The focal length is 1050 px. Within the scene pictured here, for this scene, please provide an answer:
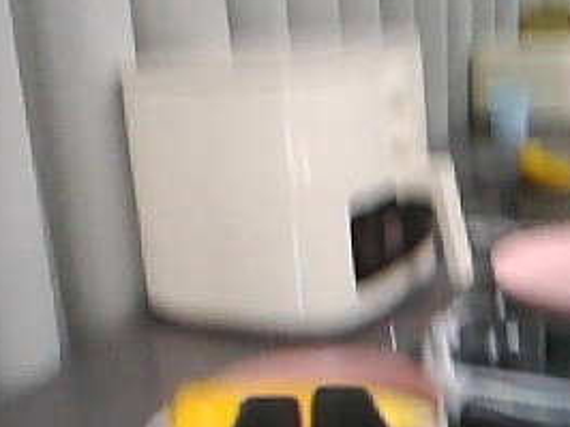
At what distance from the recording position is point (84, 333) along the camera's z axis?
3.429 ft

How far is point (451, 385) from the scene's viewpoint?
77.8cm

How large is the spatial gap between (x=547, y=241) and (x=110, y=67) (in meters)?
0.519

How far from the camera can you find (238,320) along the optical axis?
102.0 cm

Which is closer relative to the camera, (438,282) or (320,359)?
(320,359)

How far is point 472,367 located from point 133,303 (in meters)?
0.418

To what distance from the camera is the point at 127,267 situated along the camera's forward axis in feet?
3.498

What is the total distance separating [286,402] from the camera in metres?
0.110

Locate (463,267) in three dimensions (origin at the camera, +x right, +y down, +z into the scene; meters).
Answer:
(0.195, 0.058, 1.138)

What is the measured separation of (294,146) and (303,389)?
0.228m

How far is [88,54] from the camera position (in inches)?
38.15

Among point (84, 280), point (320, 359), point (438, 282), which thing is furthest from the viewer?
point (438, 282)

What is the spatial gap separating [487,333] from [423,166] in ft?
1.077

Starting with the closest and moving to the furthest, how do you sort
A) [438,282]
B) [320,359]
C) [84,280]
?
[320,359], [84,280], [438,282]

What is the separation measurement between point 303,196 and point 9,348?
0.294 meters

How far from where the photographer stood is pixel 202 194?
101.1cm

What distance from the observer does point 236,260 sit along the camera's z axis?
39.64 inches

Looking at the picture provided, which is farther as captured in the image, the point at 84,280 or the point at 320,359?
the point at 84,280

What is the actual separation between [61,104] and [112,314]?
223 millimetres

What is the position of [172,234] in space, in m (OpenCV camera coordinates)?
(-0.112, 0.021, 1.050)

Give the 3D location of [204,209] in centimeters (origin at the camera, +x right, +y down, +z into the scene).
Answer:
(-7.7, -0.4, 101.4)

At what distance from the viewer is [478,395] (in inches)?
30.34
